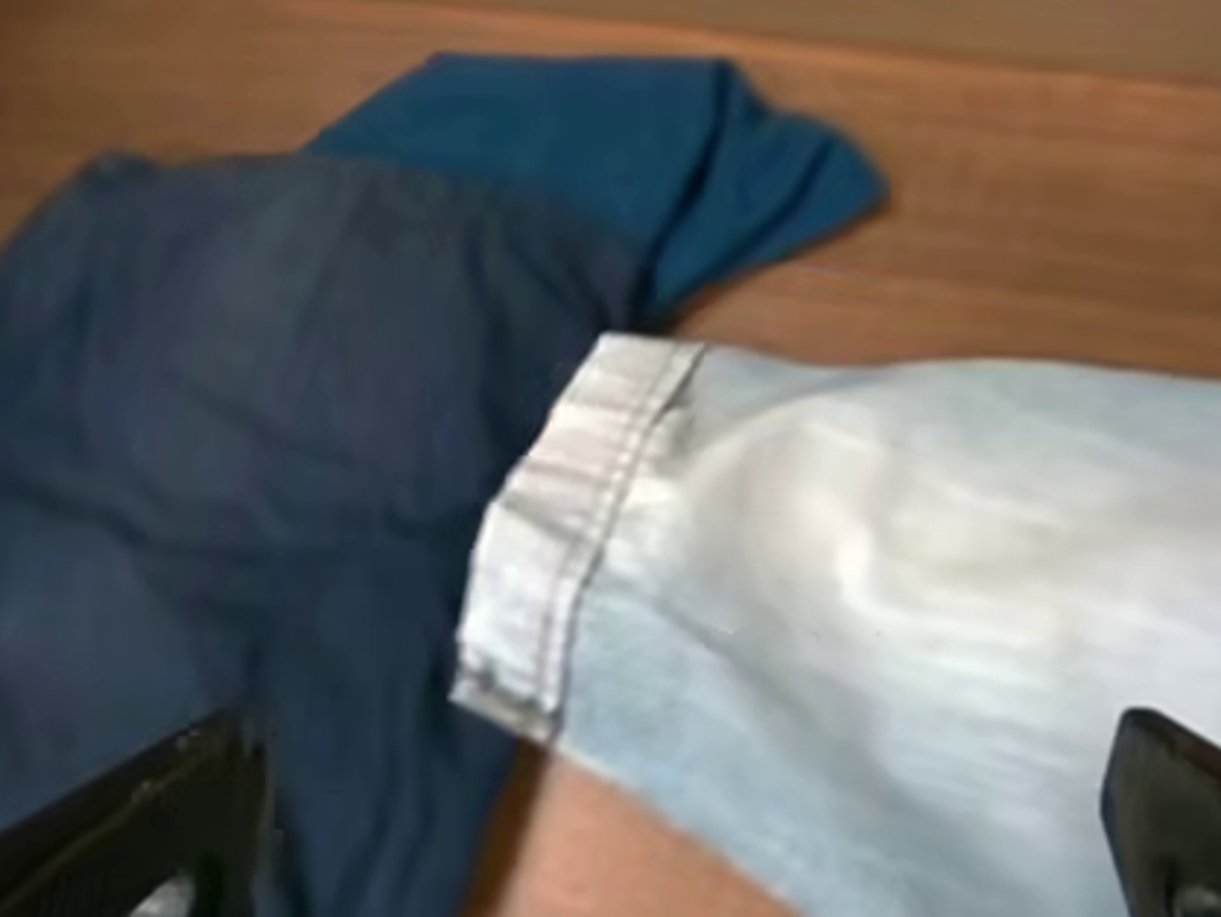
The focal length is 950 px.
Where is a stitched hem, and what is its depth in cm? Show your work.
Location: (562, 538)
Endpoints: (488, 716), (633, 337)
Apparent size = sqrt((633 - 488)^2 + (716 - 337)^2) = 406 px
True size ≈ 12.3 cm
Depth = focal length * true size / apparent size = 950 * 12.3 / 406 = 28.8 cm
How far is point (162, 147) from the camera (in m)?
0.42
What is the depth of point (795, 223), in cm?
34.0
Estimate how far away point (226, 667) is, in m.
0.28
